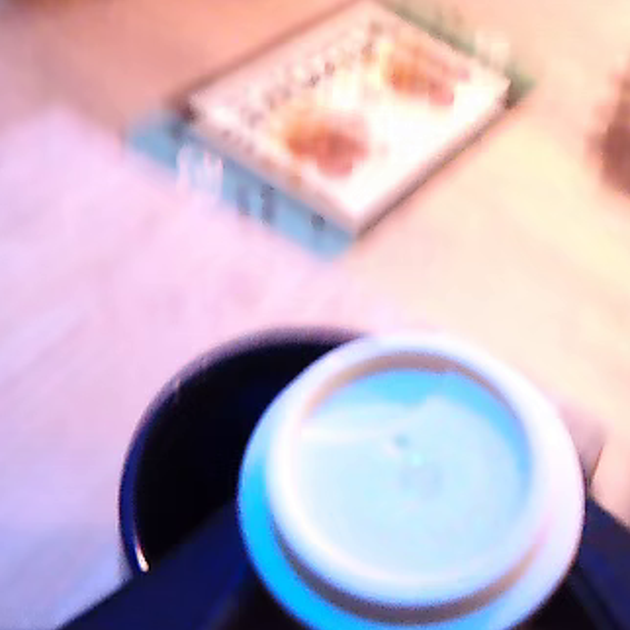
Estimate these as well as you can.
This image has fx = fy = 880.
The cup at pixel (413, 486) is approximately 3.4cm in width.
